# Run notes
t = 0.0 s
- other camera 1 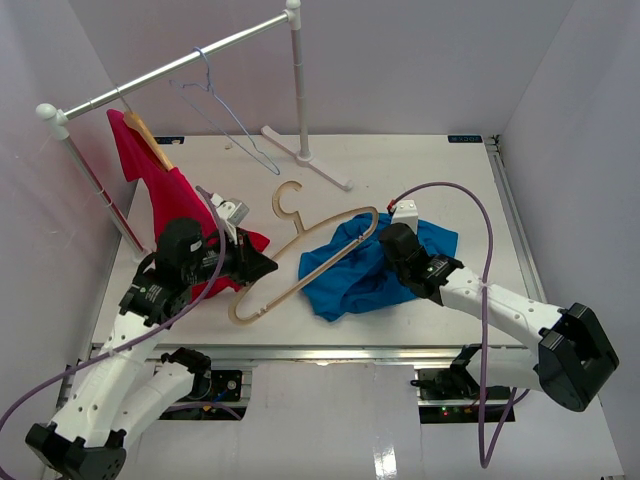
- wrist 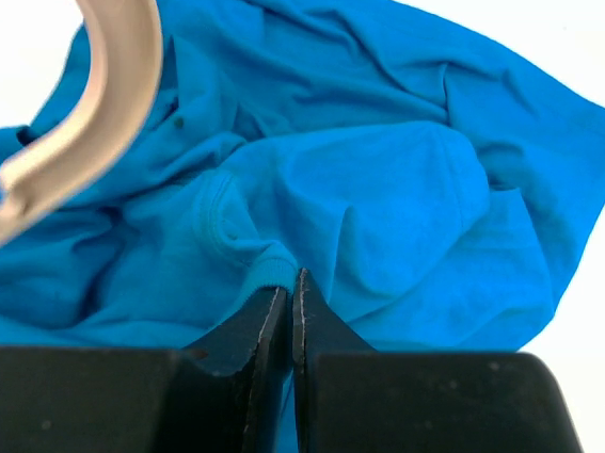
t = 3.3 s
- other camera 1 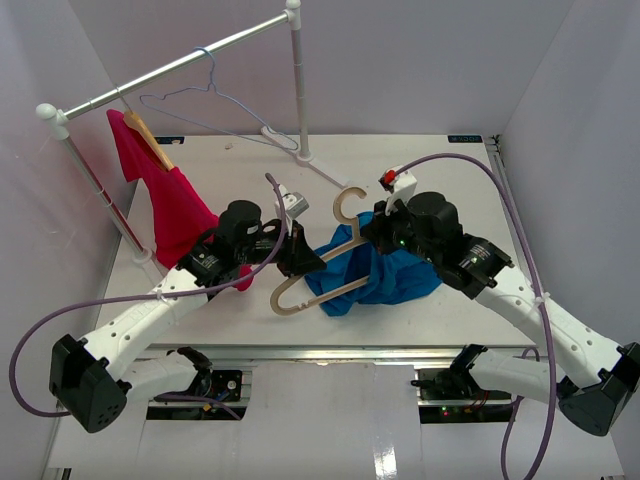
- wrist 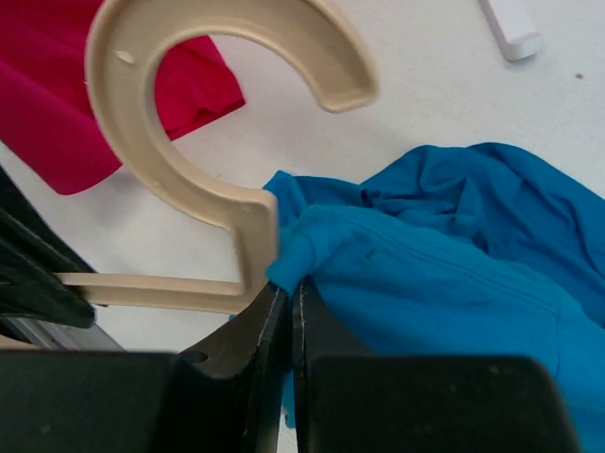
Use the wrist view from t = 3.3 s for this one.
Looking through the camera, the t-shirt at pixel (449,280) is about 6 inches away.
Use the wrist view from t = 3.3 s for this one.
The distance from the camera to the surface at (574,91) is 16 inches.
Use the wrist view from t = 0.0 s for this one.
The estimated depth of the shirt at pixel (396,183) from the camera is 9 inches.
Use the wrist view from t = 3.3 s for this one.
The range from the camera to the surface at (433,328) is 6 inches.
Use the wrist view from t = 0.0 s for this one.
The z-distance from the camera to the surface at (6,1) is 10 inches.
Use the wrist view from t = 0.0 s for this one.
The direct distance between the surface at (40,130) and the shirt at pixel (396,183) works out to 8 inches.
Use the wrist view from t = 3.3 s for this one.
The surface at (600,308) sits 13 inches from the camera.
